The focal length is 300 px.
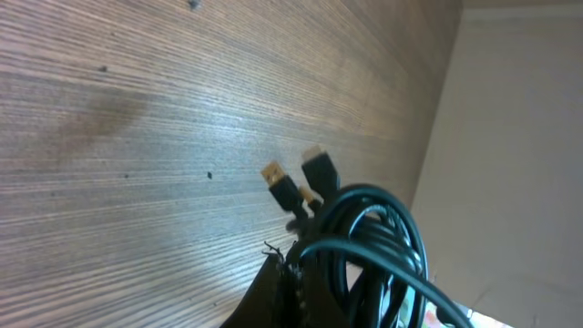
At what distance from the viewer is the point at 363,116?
1.550 ft

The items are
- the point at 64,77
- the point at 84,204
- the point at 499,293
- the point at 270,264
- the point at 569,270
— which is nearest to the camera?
the point at 270,264

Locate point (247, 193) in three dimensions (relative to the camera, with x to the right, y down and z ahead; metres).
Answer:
(-0.046, 0.030, 0.306)

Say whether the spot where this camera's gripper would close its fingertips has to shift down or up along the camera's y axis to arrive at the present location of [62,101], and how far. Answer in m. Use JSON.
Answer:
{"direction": "up", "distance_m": 0.070}

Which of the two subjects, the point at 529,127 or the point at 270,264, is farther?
the point at 529,127

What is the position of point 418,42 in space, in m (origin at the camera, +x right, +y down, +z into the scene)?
(0.251, -0.243, 0.582)

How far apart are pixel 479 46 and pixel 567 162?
0.352 metres

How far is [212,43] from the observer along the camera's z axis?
232 mm

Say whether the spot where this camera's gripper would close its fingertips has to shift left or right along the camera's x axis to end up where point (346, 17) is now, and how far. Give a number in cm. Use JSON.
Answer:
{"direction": "right", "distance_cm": 6.9}

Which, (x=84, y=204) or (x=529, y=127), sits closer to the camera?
(x=84, y=204)

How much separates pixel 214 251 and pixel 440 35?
690mm

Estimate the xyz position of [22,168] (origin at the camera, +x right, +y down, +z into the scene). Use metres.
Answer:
(-0.148, 0.002, 0.160)

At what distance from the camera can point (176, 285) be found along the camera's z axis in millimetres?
263

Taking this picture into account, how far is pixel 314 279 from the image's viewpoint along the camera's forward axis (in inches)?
2.94

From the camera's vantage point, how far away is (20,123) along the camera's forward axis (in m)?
0.155

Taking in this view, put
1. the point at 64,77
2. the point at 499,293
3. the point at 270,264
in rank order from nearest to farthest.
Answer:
the point at 270,264
the point at 64,77
the point at 499,293

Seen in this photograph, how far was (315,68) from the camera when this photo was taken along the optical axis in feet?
1.131

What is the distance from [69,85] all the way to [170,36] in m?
0.072

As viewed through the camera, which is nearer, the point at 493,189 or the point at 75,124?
the point at 75,124

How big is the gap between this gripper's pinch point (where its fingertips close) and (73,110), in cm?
16.3

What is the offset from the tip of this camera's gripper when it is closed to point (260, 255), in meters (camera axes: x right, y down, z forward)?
(-0.036, 0.074, 0.257)

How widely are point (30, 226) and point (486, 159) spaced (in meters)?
0.885

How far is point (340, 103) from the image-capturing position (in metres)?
0.407

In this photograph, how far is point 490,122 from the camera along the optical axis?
75.6cm

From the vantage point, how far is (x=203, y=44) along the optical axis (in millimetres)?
226

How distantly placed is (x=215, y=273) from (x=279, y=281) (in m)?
0.249

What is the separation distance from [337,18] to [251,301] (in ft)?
1.185
